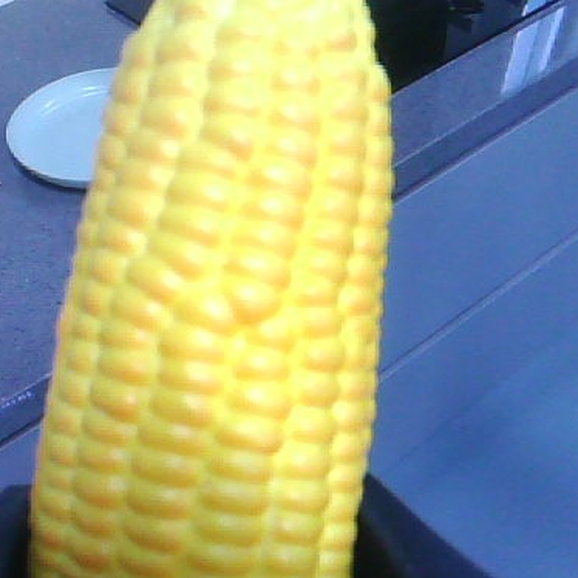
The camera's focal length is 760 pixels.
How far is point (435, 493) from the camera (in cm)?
135.3
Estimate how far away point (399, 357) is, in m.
1.02
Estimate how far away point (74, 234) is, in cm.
72.9
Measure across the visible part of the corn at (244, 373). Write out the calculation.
Physical size ~ 4.3 cm
Opposite edges: (58, 353), (375, 387)
Size in pixels = sqrt((375 - 58)**2 + (387 - 353)**2) = 319 px
